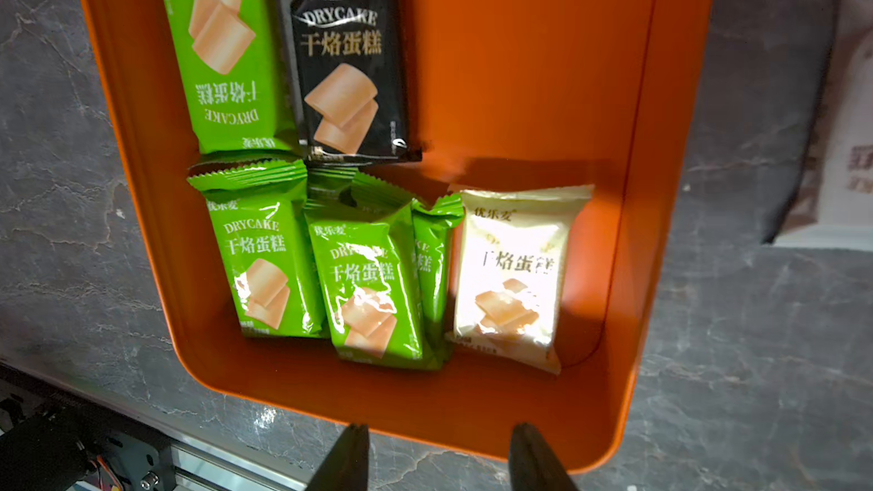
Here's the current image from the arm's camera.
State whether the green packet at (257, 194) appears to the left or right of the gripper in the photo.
left

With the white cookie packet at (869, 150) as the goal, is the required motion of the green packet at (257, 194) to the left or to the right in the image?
right

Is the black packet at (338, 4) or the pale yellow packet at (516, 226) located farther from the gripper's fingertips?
black packet

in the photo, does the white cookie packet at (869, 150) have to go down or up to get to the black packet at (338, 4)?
up

